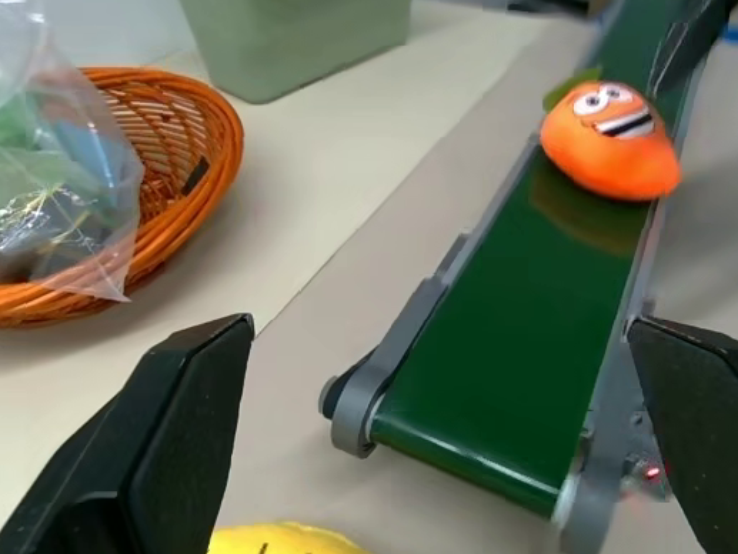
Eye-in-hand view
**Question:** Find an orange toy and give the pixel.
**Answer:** column 608, row 142

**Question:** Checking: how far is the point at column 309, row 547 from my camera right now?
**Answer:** 8.1 inches.

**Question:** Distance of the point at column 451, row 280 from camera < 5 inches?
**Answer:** Nope.

